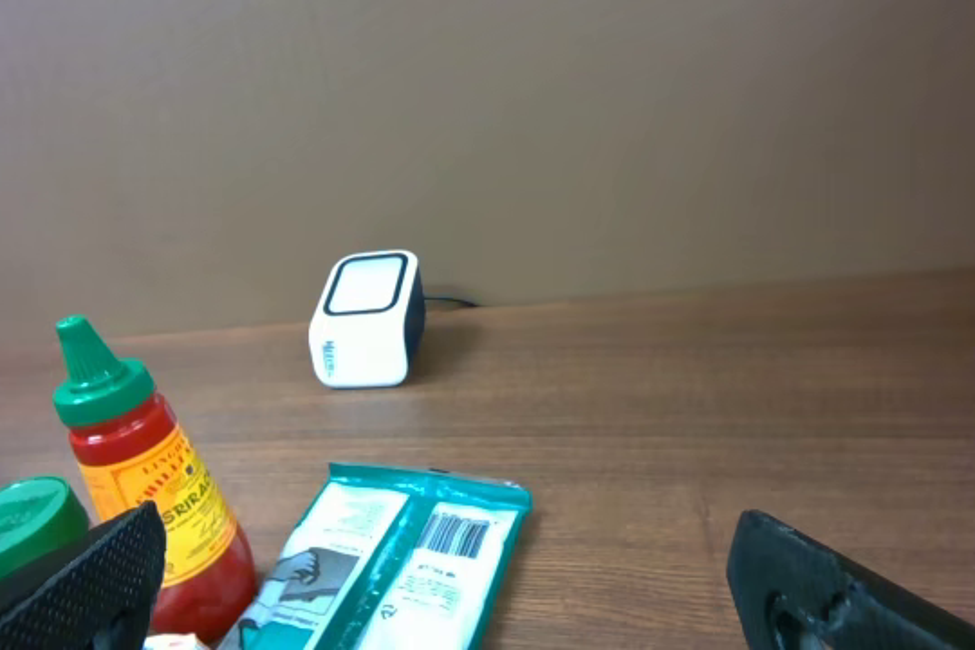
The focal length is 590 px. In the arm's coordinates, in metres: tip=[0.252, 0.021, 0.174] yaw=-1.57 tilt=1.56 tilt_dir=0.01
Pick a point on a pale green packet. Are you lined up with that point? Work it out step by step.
Pale green packet: at (383, 580)
Spot straight below the gripper: below the image
Offset right in the image: about -0.061 m
Offset up in the image: about 0.144 m
Image right, in the arm's axes = (cos(yaw), sin(yaw)) = (cos(-1.57), sin(-1.57)) = (0.001, -1.000)
Image up, in the arm's axes = (-sin(yaw), cos(yaw)) = (1.000, 0.001)
Move = offset right * image right + offset up * image up = -0.061 * (0.001, -1.000) + 0.144 * (1.000, 0.001) = (0.144, 0.061) m
Goal = tip + move = (0.252, 0.021) + (0.144, 0.061) = (0.396, 0.082) m
Distance to move = sqrt(0.144^2 + 0.061^2) = 0.156 m
Lined up (within 0.02 m)? 0.156 >= 0.02, so no
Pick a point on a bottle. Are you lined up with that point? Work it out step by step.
Bottle: at (138, 459)
Spot straight below the gripper: below the image
Offset right in the image: about -0.154 m
Offset up in the image: about 0.139 m
Image right, in the arm's axes = (cos(yaw), sin(yaw)) = (cos(-1.57), sin(-1.57)) = (0.001, -1.000)
Image up, in the arm's axes = (-sin(yaw), cos(yaw)) = (1.000, 0.001)
Move = offset right * image right + offset up * image up = -0.154 * (0.001, -1.000) + 0.139 * (1.000, 0.001) = (0.139, 0.154) m
Goal = tip + move = (0.252, 0.021) + (0.139, 0.154) = (0.391, 0.175) m
Distance to move = sqrt(0.139^2 + 0.154^2) = 0.207 m
Lined up (within 0.02 m)? 0.207 >= 0.02, so no
